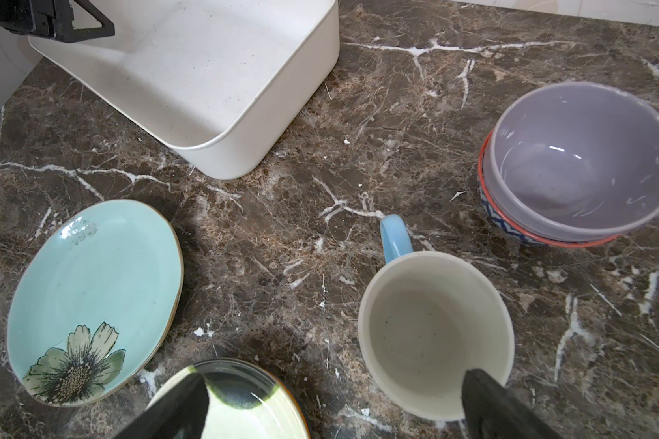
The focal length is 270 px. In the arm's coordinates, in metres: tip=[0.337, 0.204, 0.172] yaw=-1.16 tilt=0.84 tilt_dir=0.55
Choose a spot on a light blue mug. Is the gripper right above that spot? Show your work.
Light blue mug: at (435, 324)
Spot straight below the gripper: (360, 358)
Offset right in the picture: about 0.067 m
Offset up in the picture: about 0.026 m
Picture right, in the arm's axes = (cos(yaw), sin(yaw)) = (cos(-1.16), sin(-1.16)) = (0.399, -0.917)
Picture up, in the arm's axes = (-sin(yaw), cos(yaw)) = (0.917, 0.399)
Move = offset right * picture right + offset up * picture up = 0.067 * (0.399, -0.917) + 0.026 * (0.917, 0.399) = (0.051, -0.051) m
New position = tip + move = (0.337, 0.204) + (0.051, -0.051) = (0.388, 0.153) m
Distance to move = sqrt(0.051^2 + (-0.051)^2) = 0.072 m
Lined up (within 0.02 m)? 0.072 >= 0.02, so no
